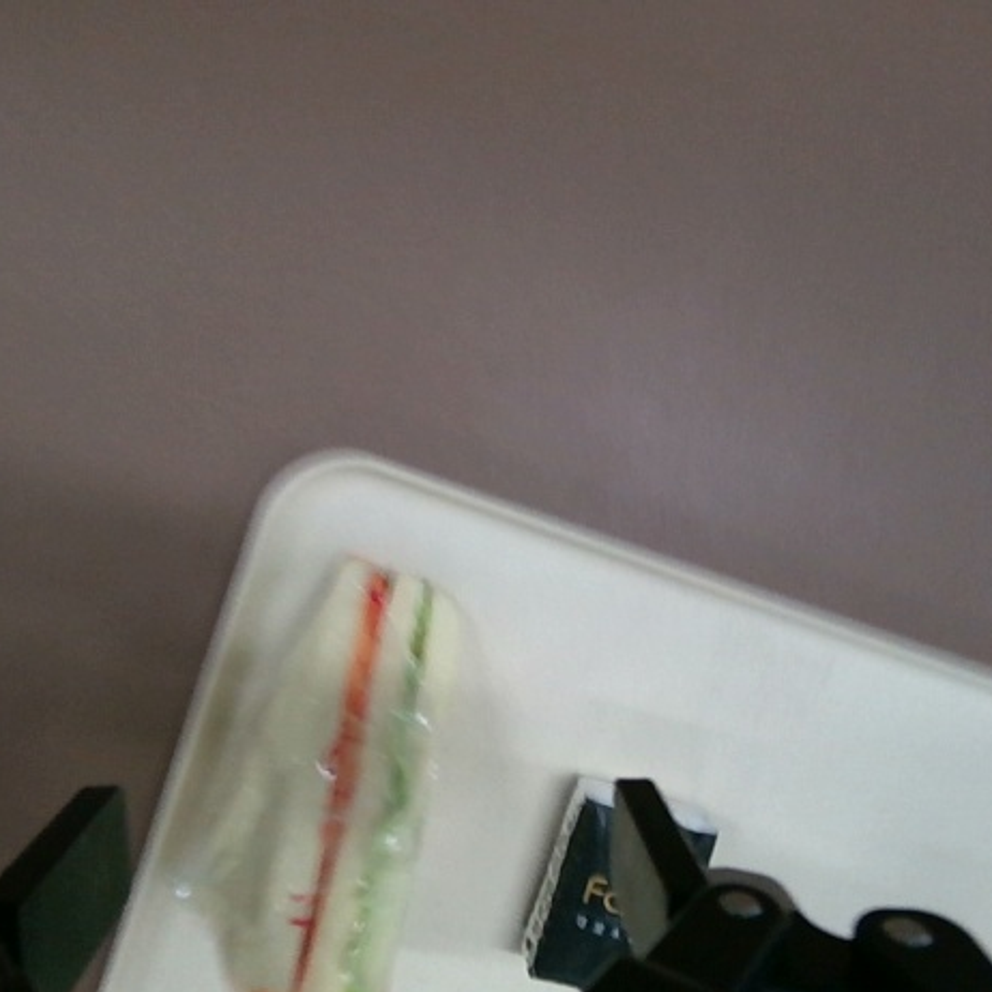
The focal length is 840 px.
You're trying to reach the tray at column 872, row 771. Move left or right?
1) left 2) right
2) right
Along the direction of approach, how far does the tray at column 872, row 771 lie ahead of the tips?
1) 0.095 m 2) 0.163 m
2) 0.163 m
